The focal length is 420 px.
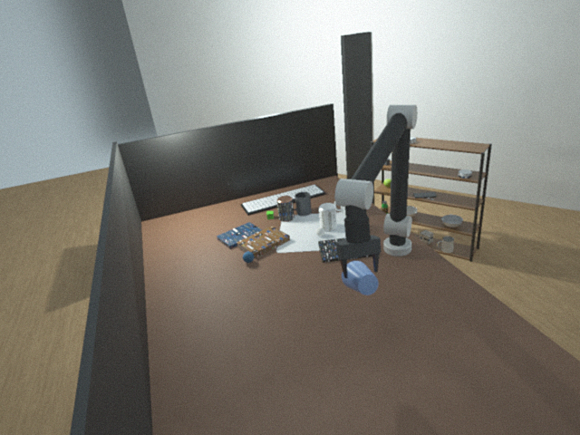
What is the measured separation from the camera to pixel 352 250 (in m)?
1.208

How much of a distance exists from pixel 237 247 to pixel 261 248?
135 mm

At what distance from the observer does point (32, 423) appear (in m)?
2.130

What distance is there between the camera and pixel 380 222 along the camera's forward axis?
1880 millimetres

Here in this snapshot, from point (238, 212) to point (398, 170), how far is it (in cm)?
91.5

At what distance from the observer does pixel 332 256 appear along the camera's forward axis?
5.418 feet

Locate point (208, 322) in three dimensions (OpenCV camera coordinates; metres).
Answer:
(-0.274, 0.354, 1.405)

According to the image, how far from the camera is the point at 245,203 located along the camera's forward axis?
217.5 centimetres

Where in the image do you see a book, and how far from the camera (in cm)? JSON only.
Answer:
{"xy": [263, 241], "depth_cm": 178.8}

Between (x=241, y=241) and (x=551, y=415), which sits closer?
(x=551, y=415)

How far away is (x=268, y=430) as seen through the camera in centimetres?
102.4

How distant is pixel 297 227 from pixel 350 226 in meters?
0.731

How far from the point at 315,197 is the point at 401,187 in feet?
2.342

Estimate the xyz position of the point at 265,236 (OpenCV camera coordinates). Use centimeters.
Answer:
(-11.0, 8.2, 182.8)

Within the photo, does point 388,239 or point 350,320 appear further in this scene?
point 388,239

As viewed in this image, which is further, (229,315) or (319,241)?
(319,241)

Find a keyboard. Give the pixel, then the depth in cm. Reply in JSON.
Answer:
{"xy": [272, 203], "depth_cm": 214.0}

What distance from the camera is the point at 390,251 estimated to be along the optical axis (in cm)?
163.0

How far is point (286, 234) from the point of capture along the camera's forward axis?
5.977 feet
